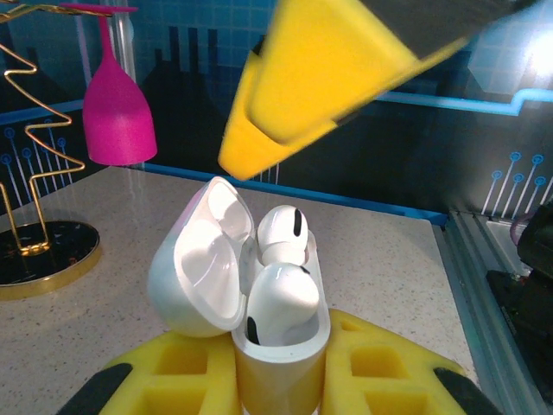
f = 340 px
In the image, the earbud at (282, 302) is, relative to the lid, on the right.
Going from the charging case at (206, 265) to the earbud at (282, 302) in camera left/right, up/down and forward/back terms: 1.6 cm to the right, 0.7 cm down and 0.3 cm back.
